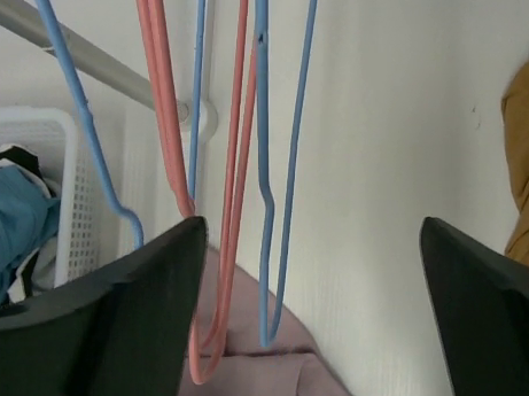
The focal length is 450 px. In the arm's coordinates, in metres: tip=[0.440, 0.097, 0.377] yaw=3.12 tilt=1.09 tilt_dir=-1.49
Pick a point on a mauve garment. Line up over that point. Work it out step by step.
Mauve garment: pixel (279, 391)
Where the gripper would land: (382, 251)
Offset right in the picture ≈ -0.110 m
Offset up in the picture ≈ -0.142 m
Picture right, in the arm's axes = (cos(yaw), sin(yaw)) = (cos(3.12), sin(3.12)) = (-1.000, 0.022)
Picture up, in the arm's axes = (-sin(yaw), cos(yaw)) = (-0.022, -1.000)
Move = offset right · picture right + offset up · picture up = -0.110 · (-1.000, 0.022) + (-0.142) · (-0.022, -1.000) = (0.113, 0.140) m
New position = tip + move = (0.440, 0.097) + (0.113, 0.140) = (0.553, 0.237) m
Distance to move = √(0.113² + 0.140²) = 0.180 m
Lined up before the move (within 0.02 m)? 0.180 ≥ 0.02, so no
